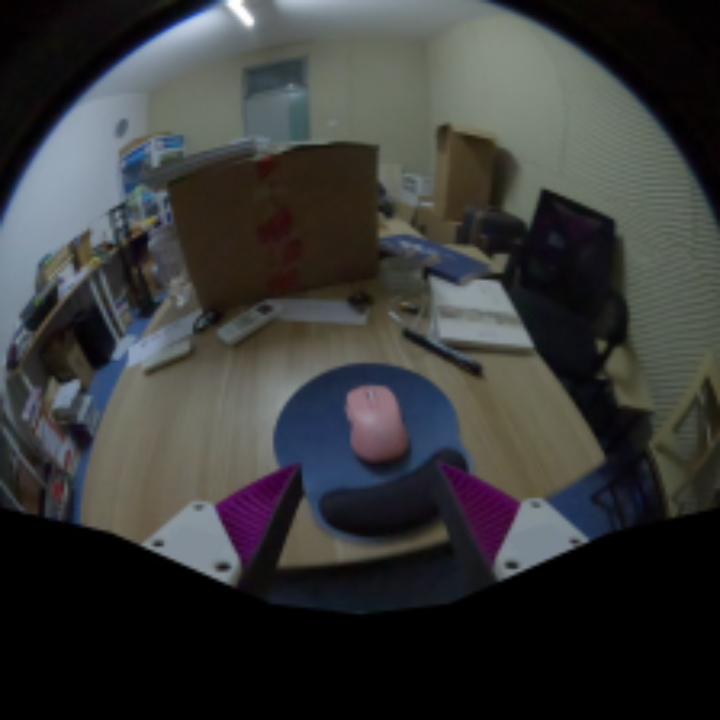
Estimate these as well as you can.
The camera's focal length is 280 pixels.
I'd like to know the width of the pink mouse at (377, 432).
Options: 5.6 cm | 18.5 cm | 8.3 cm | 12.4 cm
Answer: 5.6 cm
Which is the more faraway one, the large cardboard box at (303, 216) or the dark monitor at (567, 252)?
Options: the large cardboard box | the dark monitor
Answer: the dark monitor
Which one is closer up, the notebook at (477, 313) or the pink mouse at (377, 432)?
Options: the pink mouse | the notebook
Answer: the pink mouse
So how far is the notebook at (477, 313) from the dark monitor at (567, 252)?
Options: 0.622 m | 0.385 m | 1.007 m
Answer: 1.007 m
